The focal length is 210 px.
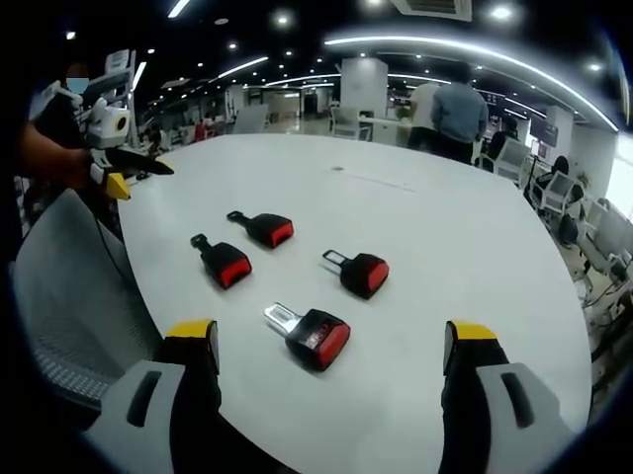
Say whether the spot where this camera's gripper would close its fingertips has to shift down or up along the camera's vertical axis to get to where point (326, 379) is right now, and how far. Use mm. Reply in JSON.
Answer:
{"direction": "down", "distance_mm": 74}

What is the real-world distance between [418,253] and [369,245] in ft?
0.280

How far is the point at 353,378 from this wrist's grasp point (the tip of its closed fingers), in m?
0.086

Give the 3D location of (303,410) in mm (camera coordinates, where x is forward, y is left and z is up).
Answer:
(134, 17, -154)

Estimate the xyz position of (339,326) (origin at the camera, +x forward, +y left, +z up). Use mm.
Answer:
(185, -16, -87)

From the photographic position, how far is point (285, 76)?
5.589 metres

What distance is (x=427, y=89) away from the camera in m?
1.425

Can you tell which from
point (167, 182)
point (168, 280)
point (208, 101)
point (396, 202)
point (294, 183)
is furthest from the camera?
point (208, 101)

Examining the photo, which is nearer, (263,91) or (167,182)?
(167,182)

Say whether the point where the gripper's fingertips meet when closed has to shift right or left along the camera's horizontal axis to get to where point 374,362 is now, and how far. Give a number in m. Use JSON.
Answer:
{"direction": "right", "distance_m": 0.047}

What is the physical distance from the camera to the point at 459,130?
134.3 centimetres

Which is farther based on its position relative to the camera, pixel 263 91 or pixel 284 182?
pixel 263 91

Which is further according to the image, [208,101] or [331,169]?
[208,101]

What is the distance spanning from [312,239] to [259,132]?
5.528ft

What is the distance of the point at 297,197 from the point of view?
0.498 meters

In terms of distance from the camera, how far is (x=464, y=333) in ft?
0.264

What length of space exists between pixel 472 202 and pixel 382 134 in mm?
3036

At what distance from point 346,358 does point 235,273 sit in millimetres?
170

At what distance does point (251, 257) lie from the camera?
1.015 feet

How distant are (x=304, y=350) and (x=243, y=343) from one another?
0.073 m

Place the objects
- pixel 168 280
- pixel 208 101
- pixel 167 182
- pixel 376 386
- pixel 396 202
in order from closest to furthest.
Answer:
pixel 376 386 < pixel 168 280 < pixel 396 202 < pixel 167 182 < pixel 208 101

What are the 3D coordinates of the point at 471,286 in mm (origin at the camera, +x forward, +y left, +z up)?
(250, -224, -80)

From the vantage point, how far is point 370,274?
0.795 ft

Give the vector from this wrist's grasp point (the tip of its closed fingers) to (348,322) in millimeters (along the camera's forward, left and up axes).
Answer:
(92, -25, -37)

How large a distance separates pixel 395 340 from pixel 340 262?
134mm

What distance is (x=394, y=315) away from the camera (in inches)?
8.79

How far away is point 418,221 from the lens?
16.14 inches
